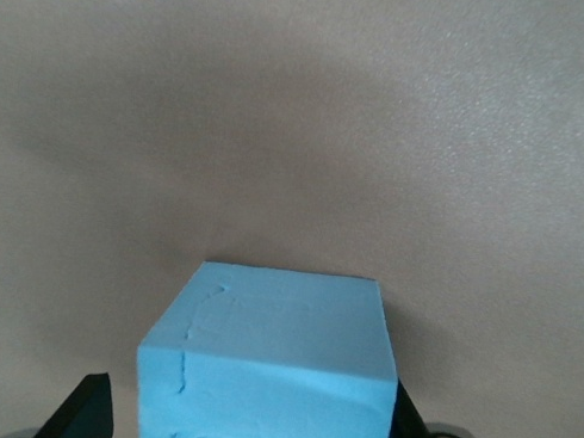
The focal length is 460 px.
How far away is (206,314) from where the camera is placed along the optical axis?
0.400 feet

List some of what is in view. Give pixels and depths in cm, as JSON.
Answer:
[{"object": "blue block", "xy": [269, 392], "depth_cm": 10.5}]

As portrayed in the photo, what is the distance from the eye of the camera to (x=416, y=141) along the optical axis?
14.4cm

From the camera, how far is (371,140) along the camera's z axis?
0.476 feet

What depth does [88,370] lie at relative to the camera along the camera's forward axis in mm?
176

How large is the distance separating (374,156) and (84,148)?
0.097 metres

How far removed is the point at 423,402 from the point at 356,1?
13.6 centimetres

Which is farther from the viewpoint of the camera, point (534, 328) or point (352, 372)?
point (534, 328)

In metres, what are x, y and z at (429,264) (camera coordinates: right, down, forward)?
(0.045, 0.015, 0.154)

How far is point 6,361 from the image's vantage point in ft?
0.585

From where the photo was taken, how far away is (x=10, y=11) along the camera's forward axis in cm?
14.4

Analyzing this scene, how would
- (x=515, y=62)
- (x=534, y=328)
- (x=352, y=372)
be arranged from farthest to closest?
(x=534, y=328)
(x=515, y=62)
(x=352, y=372)

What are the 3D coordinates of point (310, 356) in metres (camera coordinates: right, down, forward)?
(0.004, 0.032, 0.108)

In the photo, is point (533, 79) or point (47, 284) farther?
point (47, 284)

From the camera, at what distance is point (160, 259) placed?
0.530 ft

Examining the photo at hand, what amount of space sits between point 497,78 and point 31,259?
0.555 feet

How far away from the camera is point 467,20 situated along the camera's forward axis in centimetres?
13.4

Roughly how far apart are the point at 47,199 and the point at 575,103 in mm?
174
